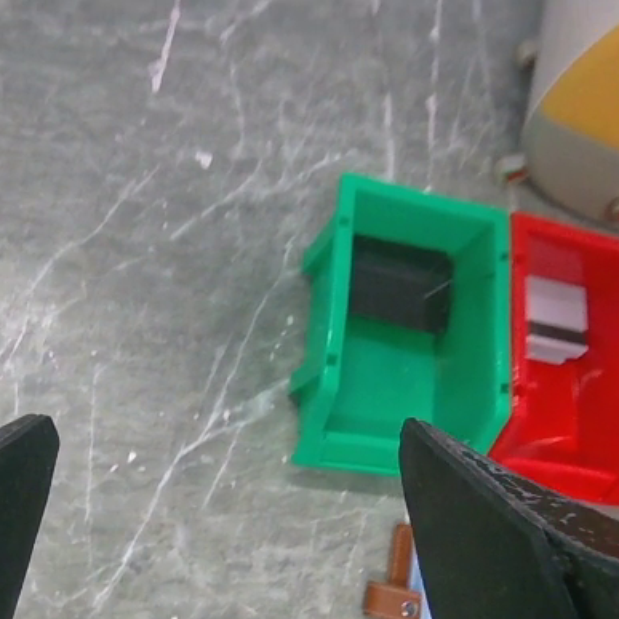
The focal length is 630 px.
(1) Which way should I jog the tool to line it up with the brown card holder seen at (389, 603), left or right?
Solution: Right
(2) Project the fingertip-to-brown card holder vector onto the approach axis: how long is it, in cm? Roughly is fine.
Solution: Approx. 6 cm
